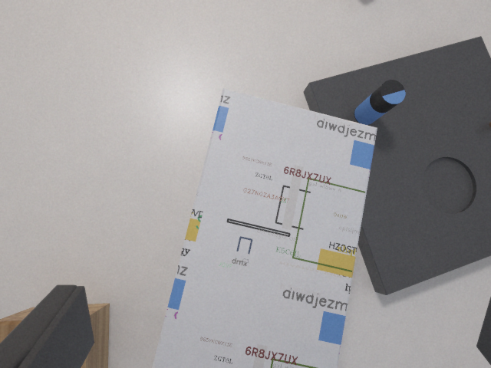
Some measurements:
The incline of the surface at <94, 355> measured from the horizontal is 90°.
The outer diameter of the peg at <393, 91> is 1.4 cm.
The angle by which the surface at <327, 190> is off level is 0°.
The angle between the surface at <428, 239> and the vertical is 90°.
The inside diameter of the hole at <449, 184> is 3.7 cm.
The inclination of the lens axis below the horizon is 79°.
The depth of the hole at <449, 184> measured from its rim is 0.3 cm.
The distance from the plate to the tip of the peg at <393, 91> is 3.6 cm.
